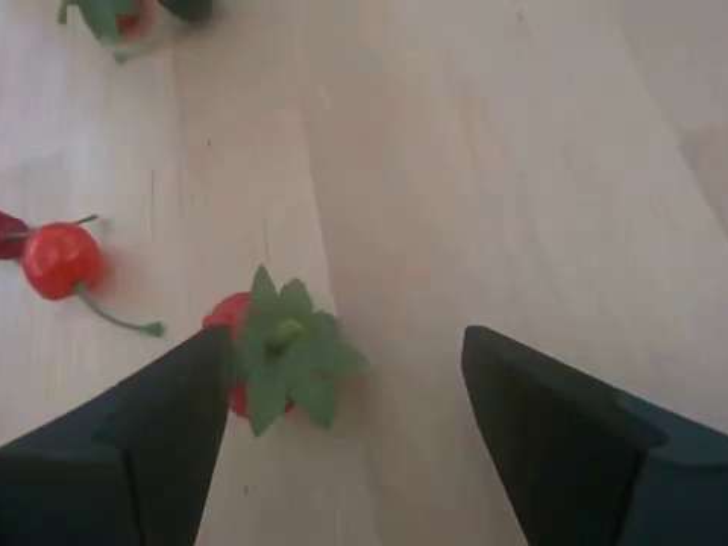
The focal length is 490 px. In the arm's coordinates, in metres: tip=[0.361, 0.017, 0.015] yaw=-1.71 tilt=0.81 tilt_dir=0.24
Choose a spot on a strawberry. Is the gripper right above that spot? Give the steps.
Strawberry: at (272, 348)
Spot straight below the gripper: (375, 372)
Error right in the picture: about -0.021 m
Error up in the picture: about 0.004 m
Picture right, in the arm's axes = (cos(yaw), sin(yaw)) = (cos(-1.71), sin(-1.71)) = (-0.139, -0.990)
Picture up, in the arm's axes = (-sin(yaw), cos(yaw)) = (0.990, -0.139)
Move = error right * picture right + error up * picture up = -0.021 * (-0.139, -0.990) + 0.004 * (0.990, -0.139) = (0.007, 0.020) m
New position = tip + move = (0.361, 0.017) + (0.007, 0.020) = (0.368, 0.037) m
Length of the move = sqrt(0.007^2 + 0.020^2) = 0.021 m
Lined up (within 0.02 m)? 0.021 >= 0.02, so no
